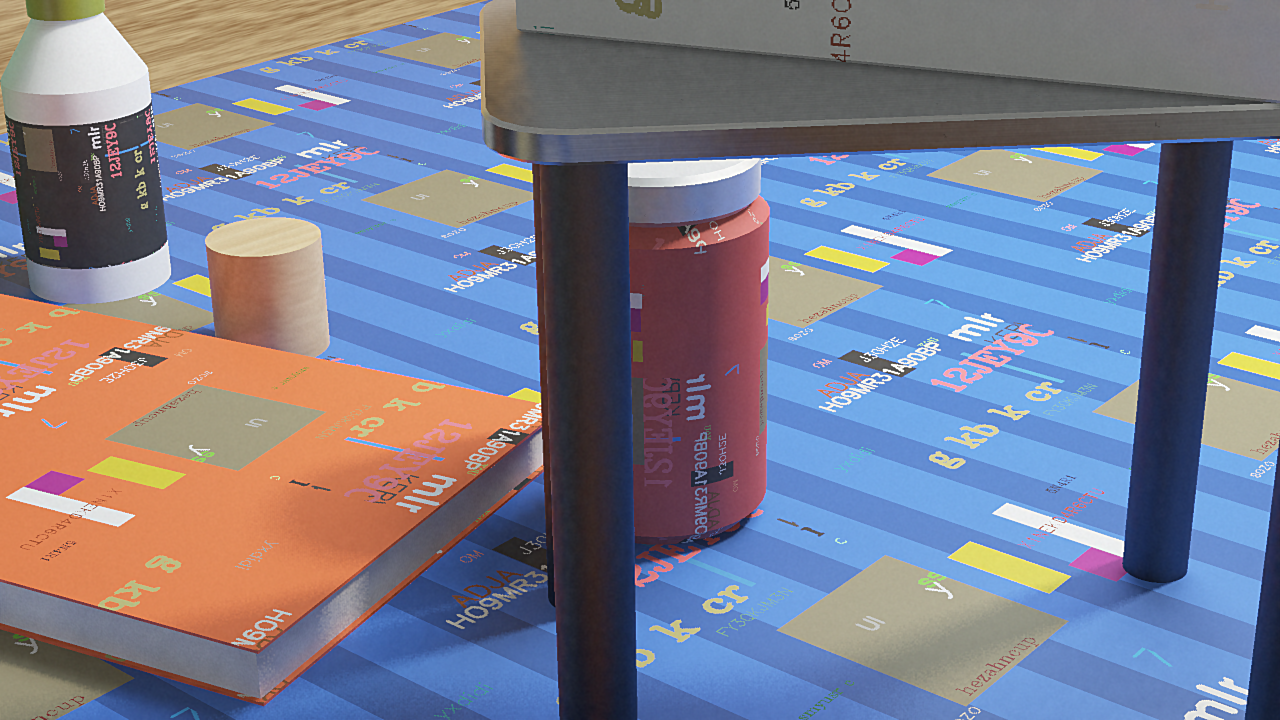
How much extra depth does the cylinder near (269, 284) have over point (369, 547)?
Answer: That's about 6.0 inches.
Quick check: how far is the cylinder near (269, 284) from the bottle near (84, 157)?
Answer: roughly 4.3 inches
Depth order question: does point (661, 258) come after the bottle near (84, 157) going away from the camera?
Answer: No.
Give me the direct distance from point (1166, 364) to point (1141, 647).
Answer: Just about 3.2 inches.
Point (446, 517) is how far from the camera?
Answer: I'd say 24.6 inches.
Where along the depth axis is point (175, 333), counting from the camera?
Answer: Roughly 29.2 inches from the viewpoint.
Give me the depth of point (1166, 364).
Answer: It's about 22.6 inches away.
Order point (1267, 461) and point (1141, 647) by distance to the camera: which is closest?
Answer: Point (1141, 647) is closer to the camera.
